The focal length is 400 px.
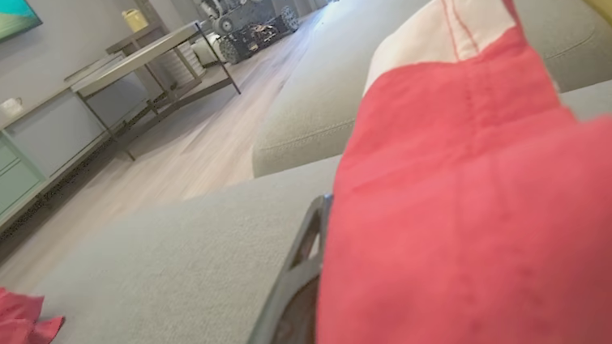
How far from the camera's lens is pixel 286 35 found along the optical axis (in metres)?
3.280

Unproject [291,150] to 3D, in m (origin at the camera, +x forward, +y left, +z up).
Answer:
(0.620, 0.022, 0.033)

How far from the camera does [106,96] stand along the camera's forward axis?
8.530ft

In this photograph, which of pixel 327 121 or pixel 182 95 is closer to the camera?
pixel 327 121

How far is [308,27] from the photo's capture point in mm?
3178

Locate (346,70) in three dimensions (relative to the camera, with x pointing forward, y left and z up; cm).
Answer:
(66.3, -6.8, 17.0)

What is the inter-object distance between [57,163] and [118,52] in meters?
1.069

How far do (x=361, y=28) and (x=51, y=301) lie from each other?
2.256 feet

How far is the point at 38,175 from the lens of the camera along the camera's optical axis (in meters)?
2.167

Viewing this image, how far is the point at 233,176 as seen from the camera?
1.491 meters

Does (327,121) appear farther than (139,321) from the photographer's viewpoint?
Yes

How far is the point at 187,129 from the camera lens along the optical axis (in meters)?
2.303

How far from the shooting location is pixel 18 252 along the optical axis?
6.542ft

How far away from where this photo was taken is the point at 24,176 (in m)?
2.116

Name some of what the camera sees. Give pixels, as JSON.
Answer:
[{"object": "red cloth", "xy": [490, 240]}]

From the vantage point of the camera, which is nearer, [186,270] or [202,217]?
[186,270]

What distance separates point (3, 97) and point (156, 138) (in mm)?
881

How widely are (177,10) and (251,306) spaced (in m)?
4.151
